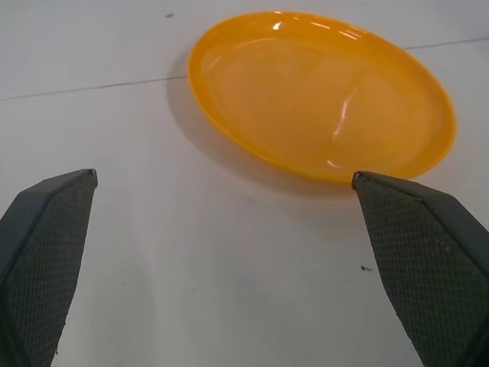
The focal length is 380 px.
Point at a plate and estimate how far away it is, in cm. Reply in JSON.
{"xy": [319, 94], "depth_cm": 29.2}
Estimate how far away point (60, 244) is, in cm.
7.7
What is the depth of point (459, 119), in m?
0.30
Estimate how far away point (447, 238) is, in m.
0.07
